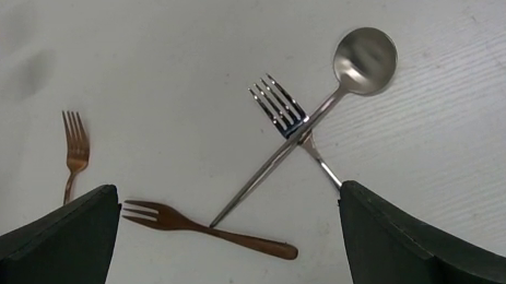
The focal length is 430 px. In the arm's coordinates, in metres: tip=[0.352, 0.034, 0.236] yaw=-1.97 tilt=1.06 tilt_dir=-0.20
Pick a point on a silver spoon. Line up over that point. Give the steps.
Silver spoon: pixel (366, 54)
Where the gripper would land: (330, 196)
Gap right in the picture: about 0.036 m
Gap up in the picture: about 0.104 m
Picture right, in the arm's axes = (cos(yaw), sin(yaw)) = (cos(-1.97), sin(-1.97)) = (-0.389, -0.921)
Picture up, in the arm's axes = (-sin(yaw), cos(yaw)) = (0.921, -0.389)
Move = gap right * picture right + gap up * picture up = 0.036 * (-0.389, -0.921) + 0.104 * (0.921, -0.389) = (0.082, -0.074) m
Target = tip + move = (0.352, 0.034) + (0.082, -0.074) = (0.434, -0.040) m
Length of the move = sqrt(0.082^2 + (-0.074)^2) = 0.110 m
Lined up before moving (within 0.02 m)? 0.110 >= 0.02, so no
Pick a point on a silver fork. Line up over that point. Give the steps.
Silver fork: pixel (289, 116)
Where the gripper would land: (330, 196)
Gap right in the picture: about -0.030 m
Gap up in the picture: about 0.066 m
Picture right, in the arm's axes = (cos(yaw), sin(yaw)) = (cos(-1.97), sin(-1.97)) = (-0.389, -0.921)
Picture up, in the arm's axes = (-sin(yaw), cos(yaw)) = (0.921, -0.389)
Move = gap right * picture right + gap up * picture up = -0.030 * (-0.389, -0.921) + 0.066 * (0.921, -0.389) = (0.072, 0.002) m
Target = tip + move = (0.352, 0.034) + (0.072, 0.002) = (0.424, 0.036) m
Length of the move = sqrt(0.072^2 + 0.002^2) = 0.072 m
Lined up before moving (within 0.02 m)? 0.072 >= 0.02, so no
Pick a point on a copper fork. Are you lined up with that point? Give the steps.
Copper fork: pixel (78, 139)
Where the gripper would land: (330, 196)
Gap right in the picture: about -0.245 m
Gap up in the picture: about 0.062 m
Picture right, in the arm's axes = (cos(yaw), sin(yaw)) = (cos(-1.97), sin(-1.97)) = (-0.389, -0.921)
Picture up, in the arm's axes = (-sin(yaw), cos(yaw)) = (0.921, -0.389)
Move = gap right * picture right + gap up * picture up = -0.245 * (-0.389, -0.921) + 0.062 * (0.921, -0.389) = (0.152, 0.202) m
Target = tip + move = (0.352, 0.034) + (0.152, 0.202) = (0.504, 0.236) m
Length of the move = sqrt(0.152^2 + 0.202^2) = 0.253 m
Lined up (within 0.02 m)? 0.253 >= 0.02, so no
